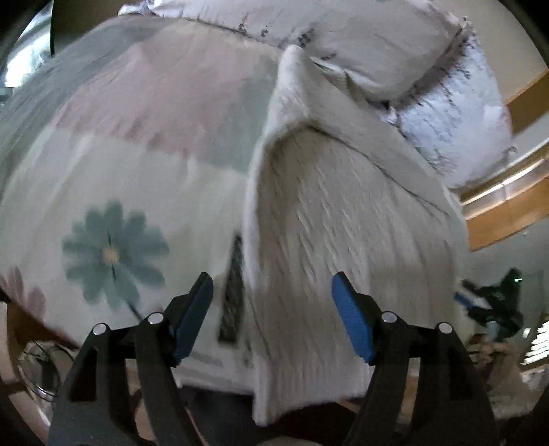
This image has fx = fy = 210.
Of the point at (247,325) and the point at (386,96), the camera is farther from the point at (386,96).
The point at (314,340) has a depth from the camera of 155mm.
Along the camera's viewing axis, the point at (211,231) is 150mm out.
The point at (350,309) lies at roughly 90mm from the camera.
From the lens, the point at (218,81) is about 199mm away.
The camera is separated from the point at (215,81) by 197mm.
